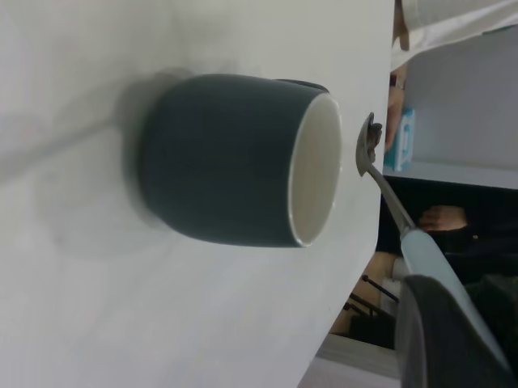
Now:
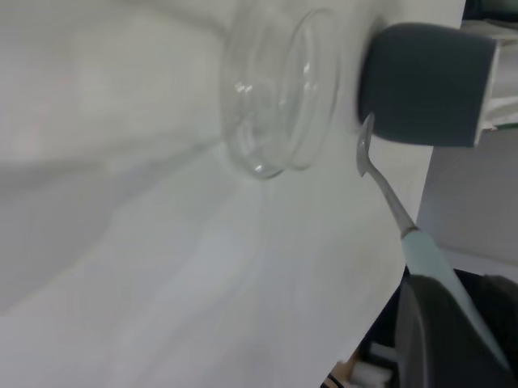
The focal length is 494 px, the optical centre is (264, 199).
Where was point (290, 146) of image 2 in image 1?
out of view
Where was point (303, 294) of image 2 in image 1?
out of view
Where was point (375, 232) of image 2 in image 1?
[289, 260]
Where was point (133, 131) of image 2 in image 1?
out of view
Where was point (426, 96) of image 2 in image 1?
[212, 206]
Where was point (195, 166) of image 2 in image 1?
out of view
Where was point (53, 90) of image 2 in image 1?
out of view
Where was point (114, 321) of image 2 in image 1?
out of view
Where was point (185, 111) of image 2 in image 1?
out of view
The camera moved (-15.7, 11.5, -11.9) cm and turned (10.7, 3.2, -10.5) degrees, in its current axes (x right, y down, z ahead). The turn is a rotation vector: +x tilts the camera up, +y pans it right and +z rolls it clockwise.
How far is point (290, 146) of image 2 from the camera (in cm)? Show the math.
Match in image 1: out of view, so can't triangulate
Depth by eye ≈ 29.7 cm
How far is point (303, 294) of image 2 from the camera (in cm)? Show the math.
Match in image 1: out of view, so can't triangulate
Depth by eye ≈ 39.2 cm
